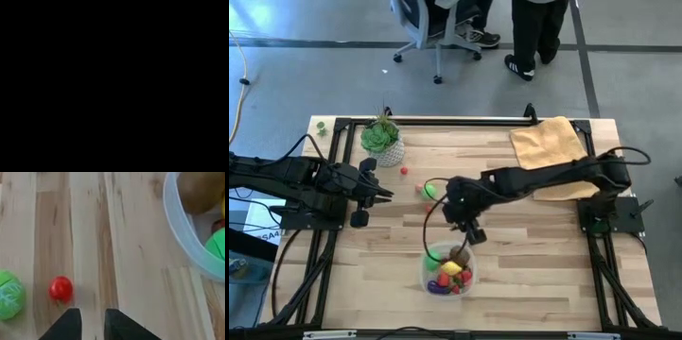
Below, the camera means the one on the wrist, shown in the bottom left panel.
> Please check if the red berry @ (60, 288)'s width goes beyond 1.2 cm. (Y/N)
Y
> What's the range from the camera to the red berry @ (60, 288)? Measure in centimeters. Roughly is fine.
It's roughly 30 cm from the lens.
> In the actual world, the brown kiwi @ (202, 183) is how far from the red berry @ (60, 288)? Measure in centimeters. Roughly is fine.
About 18 cm apart.
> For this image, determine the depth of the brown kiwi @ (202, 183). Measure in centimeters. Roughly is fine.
Approximately 31 cm.
